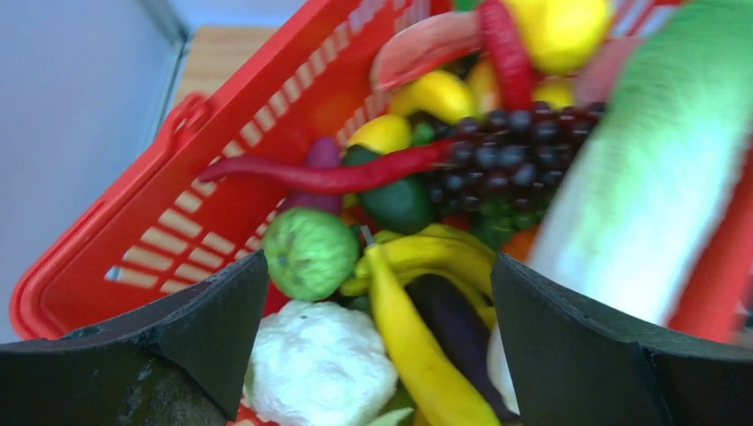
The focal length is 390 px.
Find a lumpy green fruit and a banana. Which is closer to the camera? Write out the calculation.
Lumpy green fruit: pixel (309, 243), depth ≈ 27.1 cm
Banana: pixel (458, 407), depth ≈ 22.7 cm
Depths: 22.7 < 27.1
Answer: banana
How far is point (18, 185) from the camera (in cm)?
38.0
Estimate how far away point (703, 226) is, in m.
0.20
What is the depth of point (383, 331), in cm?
28.6
